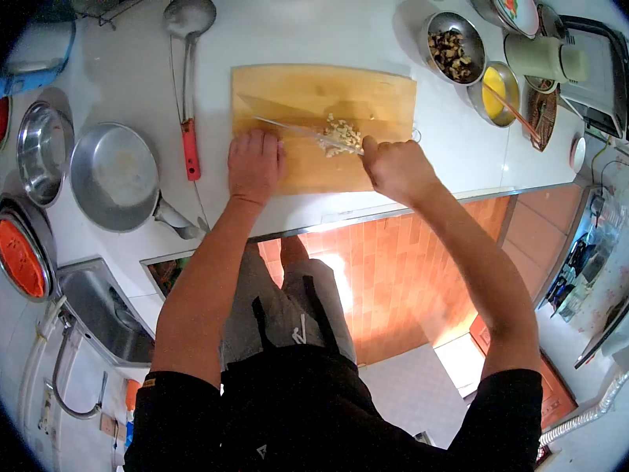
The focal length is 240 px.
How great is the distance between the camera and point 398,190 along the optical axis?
0.318 m

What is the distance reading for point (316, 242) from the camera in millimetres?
1407

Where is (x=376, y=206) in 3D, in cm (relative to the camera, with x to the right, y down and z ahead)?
(14.1, -6.7, 54.0)

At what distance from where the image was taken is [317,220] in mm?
514

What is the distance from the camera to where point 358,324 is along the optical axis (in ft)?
6.543

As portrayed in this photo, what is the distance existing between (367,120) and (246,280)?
0.529 metres

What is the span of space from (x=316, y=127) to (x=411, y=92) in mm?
204

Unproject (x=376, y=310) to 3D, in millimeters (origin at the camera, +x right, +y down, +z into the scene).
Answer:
(517, 623, 1915)

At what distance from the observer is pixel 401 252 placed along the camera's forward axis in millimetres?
1594

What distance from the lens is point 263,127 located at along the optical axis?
1.160ft

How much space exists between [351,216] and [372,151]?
0.722ft

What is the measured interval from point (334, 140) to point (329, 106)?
0.205 ft

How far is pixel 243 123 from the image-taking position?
0.349m

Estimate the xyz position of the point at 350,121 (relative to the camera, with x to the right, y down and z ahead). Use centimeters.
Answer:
(6.3, -20.6, 39.6)

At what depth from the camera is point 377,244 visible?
60.21 inches

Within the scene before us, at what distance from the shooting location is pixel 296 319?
565 millimetres
